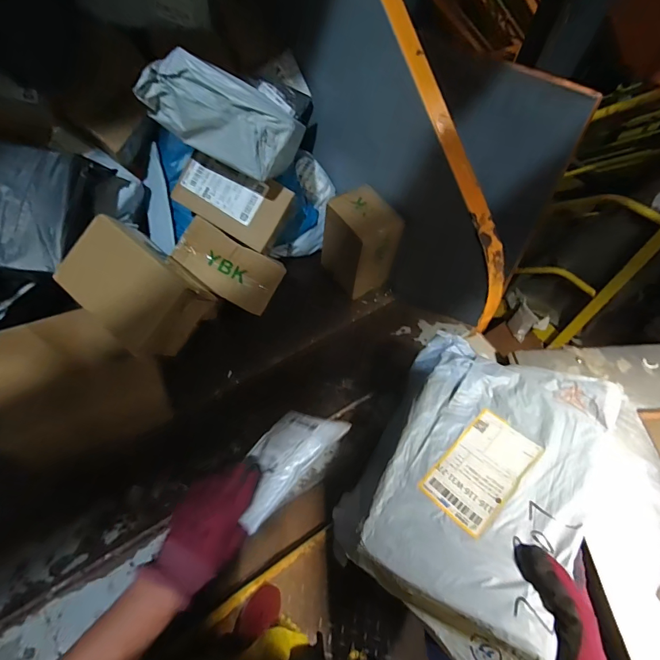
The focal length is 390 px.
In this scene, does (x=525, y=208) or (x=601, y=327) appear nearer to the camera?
(x=525, y=208)

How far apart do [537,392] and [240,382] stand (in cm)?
45.8

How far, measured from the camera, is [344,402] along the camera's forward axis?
58.5 centimetres

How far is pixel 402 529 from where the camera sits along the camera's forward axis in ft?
1.316

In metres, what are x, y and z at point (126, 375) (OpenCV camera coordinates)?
(-0.294, 0.066, 0.558)

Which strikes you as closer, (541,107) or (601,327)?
(541,107)

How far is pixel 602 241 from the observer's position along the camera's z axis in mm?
1295

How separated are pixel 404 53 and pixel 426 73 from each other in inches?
1.60

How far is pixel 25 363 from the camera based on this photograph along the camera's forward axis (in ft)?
1.754

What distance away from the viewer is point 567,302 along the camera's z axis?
4.848 ft

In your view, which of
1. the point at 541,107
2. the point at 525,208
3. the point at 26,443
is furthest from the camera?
the point at 525,208

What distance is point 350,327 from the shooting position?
0.758 meters

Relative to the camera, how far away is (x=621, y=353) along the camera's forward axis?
619 millimetres

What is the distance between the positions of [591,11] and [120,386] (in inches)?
53.64

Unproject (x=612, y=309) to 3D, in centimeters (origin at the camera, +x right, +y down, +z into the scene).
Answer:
(98.9, -7.1, 135.4)

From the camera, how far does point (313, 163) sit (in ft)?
2.623

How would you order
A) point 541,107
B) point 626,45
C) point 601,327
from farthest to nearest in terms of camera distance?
point 626,45
point 601,327
point 541,107

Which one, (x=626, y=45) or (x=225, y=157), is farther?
(x=626, y=45)

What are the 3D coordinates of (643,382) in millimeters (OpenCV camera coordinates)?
(478, 79, 591)

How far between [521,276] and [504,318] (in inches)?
7.54

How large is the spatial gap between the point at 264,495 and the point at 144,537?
167 mm

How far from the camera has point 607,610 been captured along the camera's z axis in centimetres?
43.5

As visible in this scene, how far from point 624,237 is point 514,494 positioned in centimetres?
120.3
